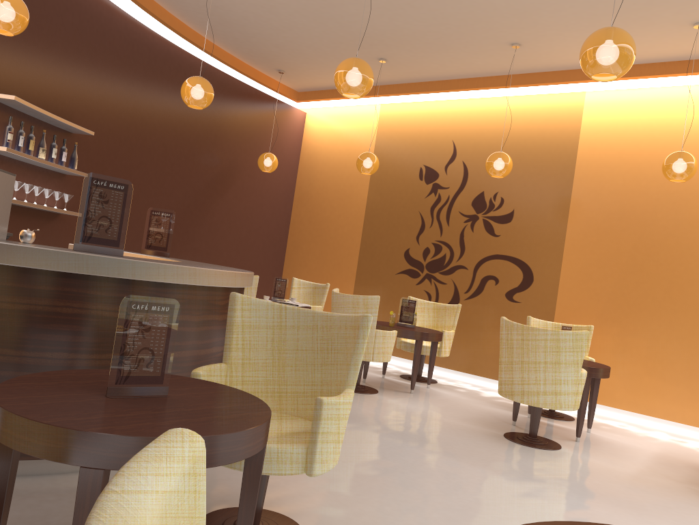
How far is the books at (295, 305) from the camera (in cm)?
790.9
